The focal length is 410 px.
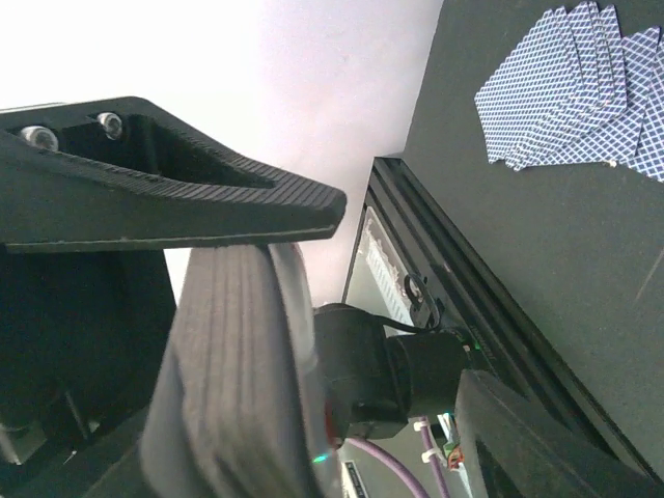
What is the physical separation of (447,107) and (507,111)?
9.1cm

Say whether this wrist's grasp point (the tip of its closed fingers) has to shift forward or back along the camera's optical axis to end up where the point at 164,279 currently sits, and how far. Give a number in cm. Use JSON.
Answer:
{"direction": "forward", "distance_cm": 3.2}

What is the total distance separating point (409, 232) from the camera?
0.437 m

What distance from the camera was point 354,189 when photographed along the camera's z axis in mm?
569

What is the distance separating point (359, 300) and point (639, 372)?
0.434 meters

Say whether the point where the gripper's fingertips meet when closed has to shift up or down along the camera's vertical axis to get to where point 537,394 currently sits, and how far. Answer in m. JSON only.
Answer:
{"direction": "down", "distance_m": 0.059}

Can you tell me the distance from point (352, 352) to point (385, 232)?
25.6cm

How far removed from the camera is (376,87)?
0.485 m

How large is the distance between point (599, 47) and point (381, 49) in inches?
11.17

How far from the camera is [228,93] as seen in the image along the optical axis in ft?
1.511

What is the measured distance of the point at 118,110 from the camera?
0.379 feet

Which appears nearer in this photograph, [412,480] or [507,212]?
[412,480]

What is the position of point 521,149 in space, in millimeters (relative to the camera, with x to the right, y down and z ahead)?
(131, -68, 272)

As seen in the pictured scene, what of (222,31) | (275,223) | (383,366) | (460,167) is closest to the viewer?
(275,223)

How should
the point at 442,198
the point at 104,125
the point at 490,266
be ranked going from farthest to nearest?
the point at 442,198, the point at 490,266, the point at 104,125

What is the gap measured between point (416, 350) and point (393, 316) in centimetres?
19.4

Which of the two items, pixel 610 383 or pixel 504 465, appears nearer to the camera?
pixel 504 465

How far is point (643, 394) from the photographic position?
0.639 feet

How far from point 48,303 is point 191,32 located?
40.6 cm

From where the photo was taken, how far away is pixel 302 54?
0.448 m

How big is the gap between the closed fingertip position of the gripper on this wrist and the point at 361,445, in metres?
0.218

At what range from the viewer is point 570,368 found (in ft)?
0.781

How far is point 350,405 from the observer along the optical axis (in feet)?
0.839

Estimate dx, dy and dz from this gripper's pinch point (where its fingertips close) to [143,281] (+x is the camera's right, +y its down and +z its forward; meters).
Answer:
(-0.058, -0.024, 0.025)

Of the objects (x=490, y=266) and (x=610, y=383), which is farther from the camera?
(x=490, y=266)

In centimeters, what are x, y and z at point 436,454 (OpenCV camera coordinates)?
(10.0, 18.9, 37.2)

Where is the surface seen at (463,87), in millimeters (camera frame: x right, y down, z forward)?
(116, -139, 346)
